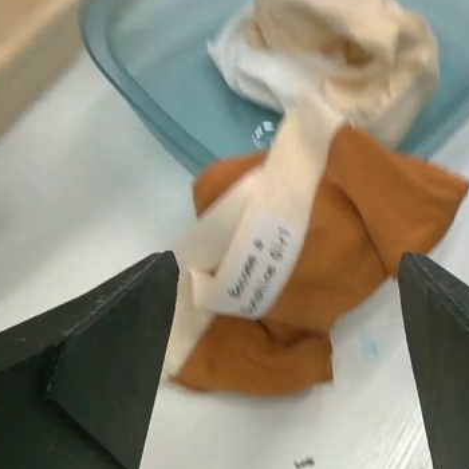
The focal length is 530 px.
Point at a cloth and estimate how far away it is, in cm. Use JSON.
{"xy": [323, 30], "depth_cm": 41.5}
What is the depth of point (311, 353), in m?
0.313
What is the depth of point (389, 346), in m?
0.354
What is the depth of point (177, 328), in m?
0.328
